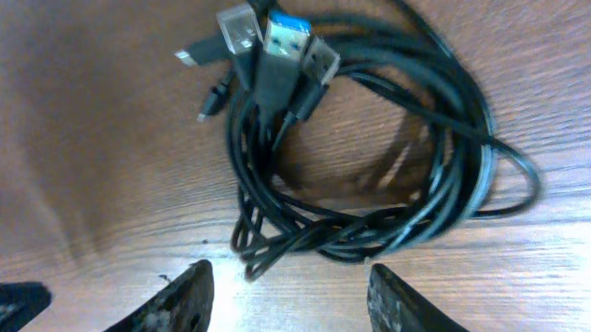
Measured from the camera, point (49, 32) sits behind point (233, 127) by 2.0 inches.
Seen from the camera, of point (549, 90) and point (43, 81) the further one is point (43, 81).
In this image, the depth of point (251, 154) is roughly 5.7 inches.
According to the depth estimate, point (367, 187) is 5.5 inches from the camera.
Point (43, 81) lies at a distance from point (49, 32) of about 1.5 inches.
